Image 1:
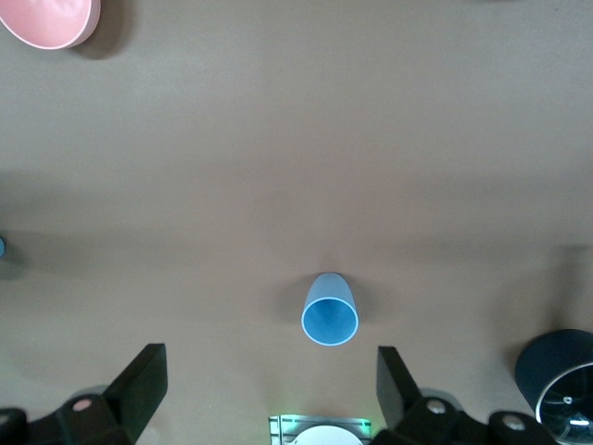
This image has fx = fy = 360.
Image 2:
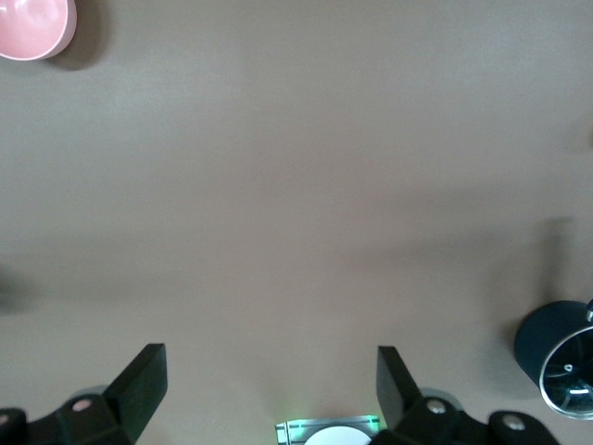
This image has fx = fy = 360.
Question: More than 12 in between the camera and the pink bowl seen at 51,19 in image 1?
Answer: Yes.

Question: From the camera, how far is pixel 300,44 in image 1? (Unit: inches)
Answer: 19 in.

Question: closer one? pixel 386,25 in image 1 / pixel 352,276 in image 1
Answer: Pixel 386,25 in image 1.

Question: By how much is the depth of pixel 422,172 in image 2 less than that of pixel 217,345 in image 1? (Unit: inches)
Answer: 4 in.

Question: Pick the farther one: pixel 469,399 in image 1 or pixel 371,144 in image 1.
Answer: Pixel 469,399 in image 1.

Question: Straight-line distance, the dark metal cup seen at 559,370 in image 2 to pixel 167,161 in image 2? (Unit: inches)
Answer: 27 in.

